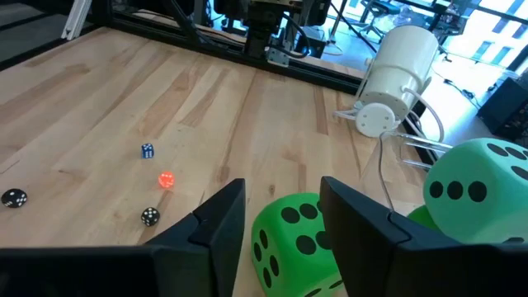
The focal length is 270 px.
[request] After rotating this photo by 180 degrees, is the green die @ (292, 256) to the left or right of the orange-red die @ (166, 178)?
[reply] Left.
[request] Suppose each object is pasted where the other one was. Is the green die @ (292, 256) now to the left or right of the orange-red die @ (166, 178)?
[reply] Left.
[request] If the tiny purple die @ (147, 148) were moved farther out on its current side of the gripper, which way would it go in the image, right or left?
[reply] Left.
